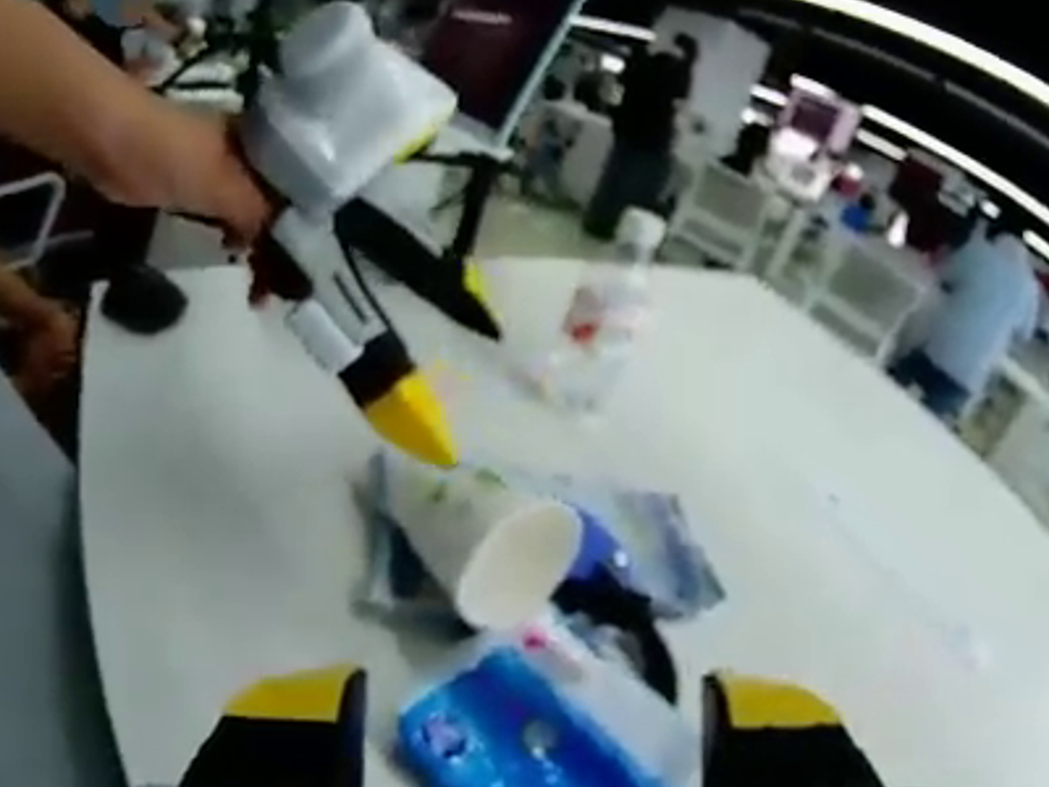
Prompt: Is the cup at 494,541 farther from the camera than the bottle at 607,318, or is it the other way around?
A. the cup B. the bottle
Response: B.

